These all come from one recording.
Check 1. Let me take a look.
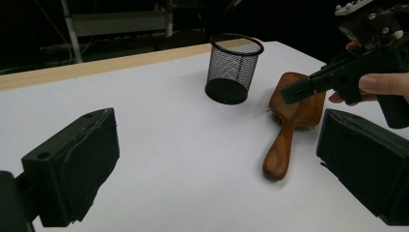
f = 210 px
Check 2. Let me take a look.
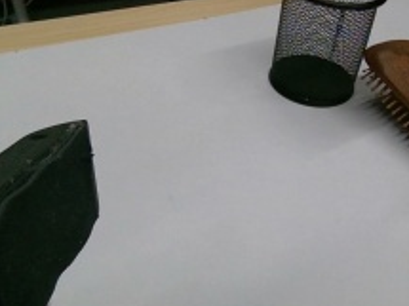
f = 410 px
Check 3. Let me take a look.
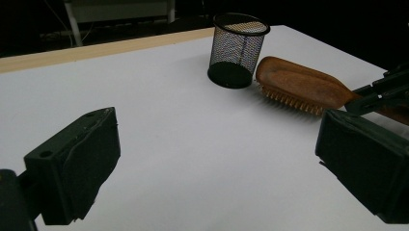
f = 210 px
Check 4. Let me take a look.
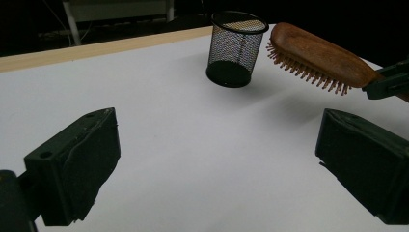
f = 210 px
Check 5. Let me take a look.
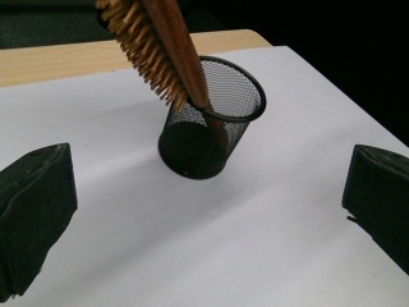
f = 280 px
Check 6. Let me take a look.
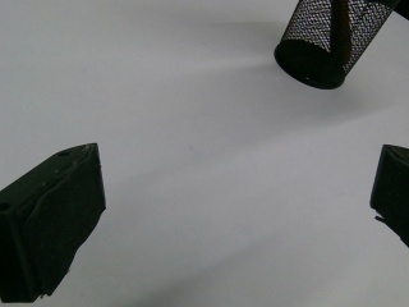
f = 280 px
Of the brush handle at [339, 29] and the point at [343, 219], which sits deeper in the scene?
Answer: the brush handle at [339, 29]
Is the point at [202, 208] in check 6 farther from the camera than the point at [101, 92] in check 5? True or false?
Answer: false
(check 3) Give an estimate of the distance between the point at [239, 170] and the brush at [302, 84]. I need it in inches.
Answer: roughly 6.1 inches
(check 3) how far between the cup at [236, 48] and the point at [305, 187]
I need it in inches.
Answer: roughly 8.2 inches
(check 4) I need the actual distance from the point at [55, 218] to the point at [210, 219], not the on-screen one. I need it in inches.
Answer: roughly 6.2 inches
